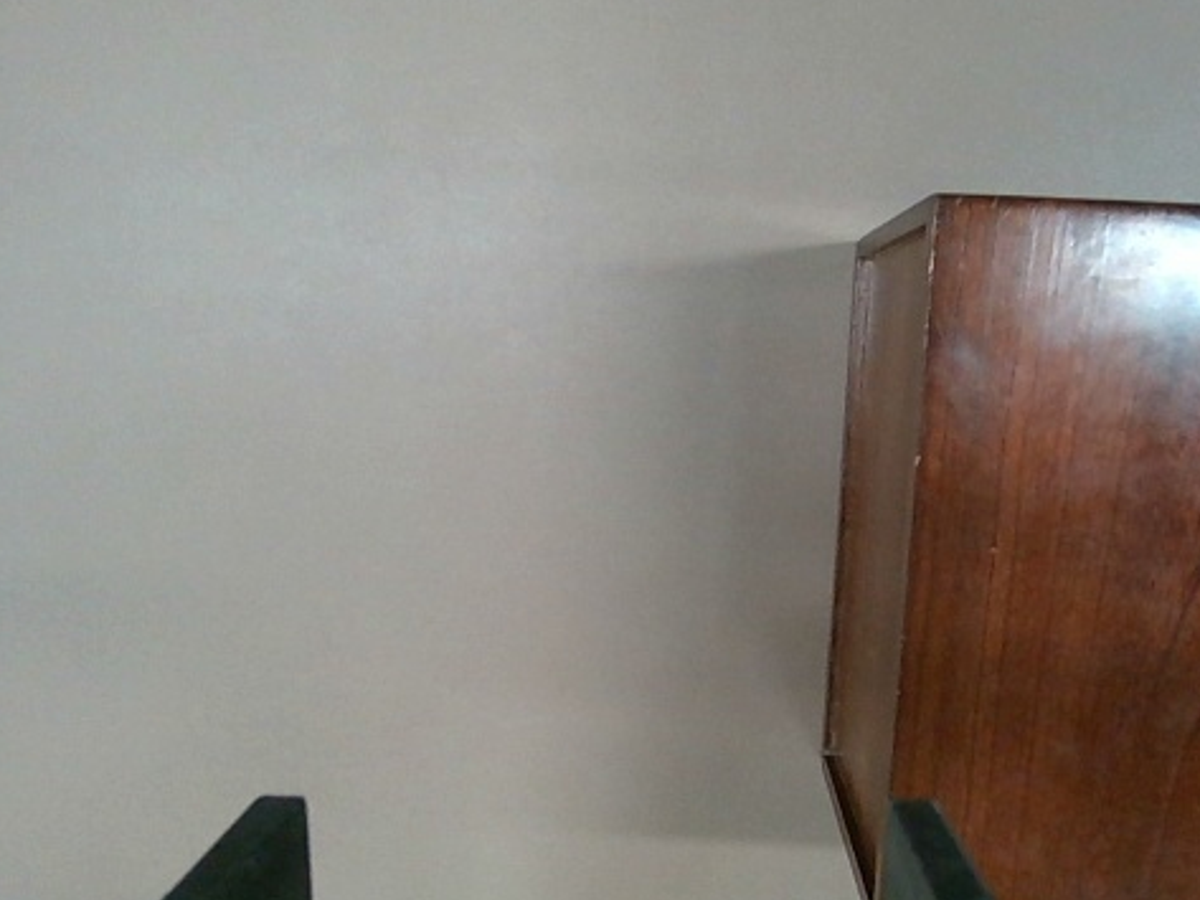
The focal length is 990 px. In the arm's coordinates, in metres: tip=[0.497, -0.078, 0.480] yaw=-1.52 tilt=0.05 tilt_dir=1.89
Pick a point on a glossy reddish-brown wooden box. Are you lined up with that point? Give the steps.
Glossy reddish-brown wooden box: at (1147, 569)
Spot straight below the gripper: (677, 500)
Gap right in the picture ~ 0.211 m
Gap up in the picture ~ -0.007 m
Picture right, in the arm's axes = (cos(yaw), sin(yaw)) = (cos(-1.52), sin(-1.52)) = (0.051, -0.999)
Picture up, in the arm's axes = (-sin(yaw), cos(yaw)) = (0.999, 0.051)
Move = gap right * picture right + gap up * picture up = 0.211 * (0.051, -0.999) + (-0.007) * (0.999, 0.051) = (0.004, -0.211) m
Goal = tip + move = (0.497, -0.078) + (0.004, -0.211) = (0.501, -0.289) m
Distance to move = sqrt(0.004**2 + (-0.211)**2) = 0.211 m
Lined up (within 0.02 m)? 0.211 >= 0.02, so no
